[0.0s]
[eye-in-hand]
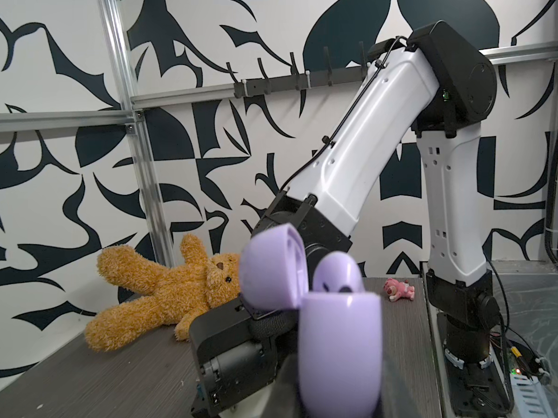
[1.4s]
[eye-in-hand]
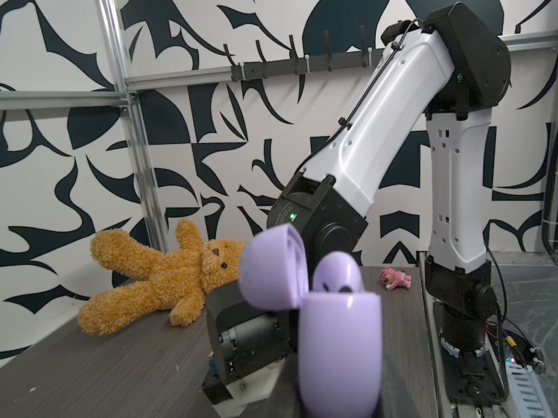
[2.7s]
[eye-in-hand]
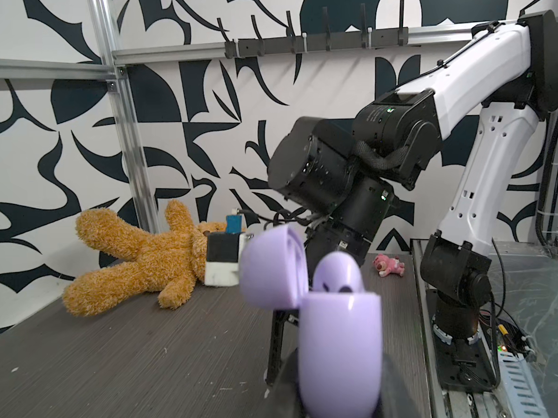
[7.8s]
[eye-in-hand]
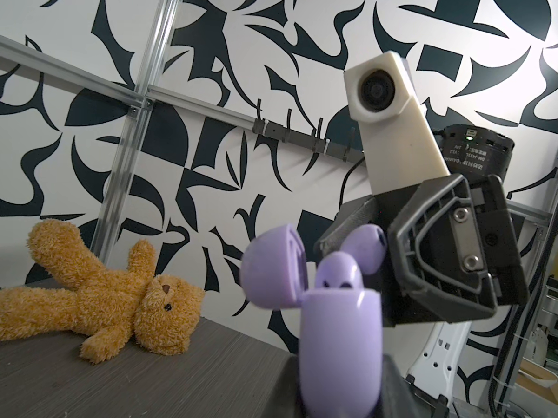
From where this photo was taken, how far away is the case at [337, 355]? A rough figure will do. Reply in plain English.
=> The image puts the case at [337, 355] at a depth of 67 millimeters.
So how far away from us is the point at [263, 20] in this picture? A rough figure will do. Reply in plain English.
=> The camera sees the point at [263, 20] at a depth of 788 millimeters.
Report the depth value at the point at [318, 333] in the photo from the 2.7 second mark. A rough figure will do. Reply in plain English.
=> The depth of the point at [318, 333] in the photo from the 2.7 second mark is 70 millimeters.
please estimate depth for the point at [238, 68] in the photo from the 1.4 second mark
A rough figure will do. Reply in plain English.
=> In camera coordinates, the point at [238, 68] in the photo from the 1.4 second mark has a depth of 749 millimeters.
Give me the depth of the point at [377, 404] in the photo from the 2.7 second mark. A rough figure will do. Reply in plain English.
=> From where the picture was taken, the point at [377, 404] in the photo from the 2.7 second mark is about 71 millimeters away.
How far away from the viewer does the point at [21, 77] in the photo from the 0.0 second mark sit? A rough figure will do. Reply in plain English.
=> The range from the camera to the point at [21, 77] in the photo from the 0.0 second mark is 692 millimeters.
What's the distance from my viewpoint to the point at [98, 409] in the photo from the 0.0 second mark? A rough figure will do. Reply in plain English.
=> The point at [98, 409] in the photo from the 0.0 second mark sits 528 millimeters from the camera.
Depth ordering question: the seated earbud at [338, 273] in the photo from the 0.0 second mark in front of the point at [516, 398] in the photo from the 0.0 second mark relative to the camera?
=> yes
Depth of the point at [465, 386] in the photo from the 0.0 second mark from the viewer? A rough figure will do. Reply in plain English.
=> The point at [465, 386] in the photo from the 0.0 second mark appears at a camera distance of 390 millimeters.
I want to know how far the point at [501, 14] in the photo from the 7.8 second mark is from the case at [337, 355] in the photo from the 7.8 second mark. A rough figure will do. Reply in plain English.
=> Straight-line distance, the point at [501, 14] in the photo from the 7.8 second mark to the case at [337, 355] in the photo from the 7.8 second mark: 879 millimeters.
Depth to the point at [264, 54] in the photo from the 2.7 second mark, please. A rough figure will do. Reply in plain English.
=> The point at [264, 54] in the photo from the 2.7 second mark appears at a camera distance of 704 millimeters.
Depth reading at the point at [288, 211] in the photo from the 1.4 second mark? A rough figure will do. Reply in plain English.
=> From the lens, the point at [288, 211] in the photo from the 1.4 second mark is about 277 millimeters away.
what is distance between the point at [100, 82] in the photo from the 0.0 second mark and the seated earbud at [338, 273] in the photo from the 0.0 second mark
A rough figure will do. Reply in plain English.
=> The straight-line distance between the point at [100, 82] in the photo from the 0.0 second mark and the seated earbud at [338, 273] in the photo from the 0.0 second mark is 935 millimeters.
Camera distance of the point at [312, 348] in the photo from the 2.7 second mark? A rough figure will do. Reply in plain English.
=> In camera coordinates, the point at [312, 348] in the photo from the 2.7 second mark has a depth of 70 millimeters.
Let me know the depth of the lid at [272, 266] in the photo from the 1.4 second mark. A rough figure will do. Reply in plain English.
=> The distance from the camera to the lid at [272, 266] in the photo from the 1.4 second mark is 77 millimeters.
